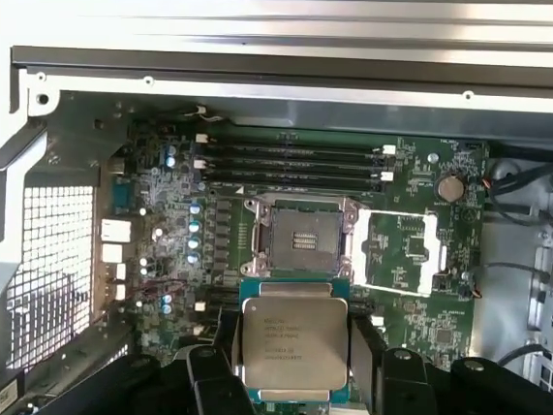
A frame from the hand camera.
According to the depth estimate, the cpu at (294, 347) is 15.6 cm from the camera.
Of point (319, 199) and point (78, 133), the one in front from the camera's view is point (78, 133).
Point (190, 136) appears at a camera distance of 32.0 cm.
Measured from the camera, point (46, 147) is 19.2 cm away.
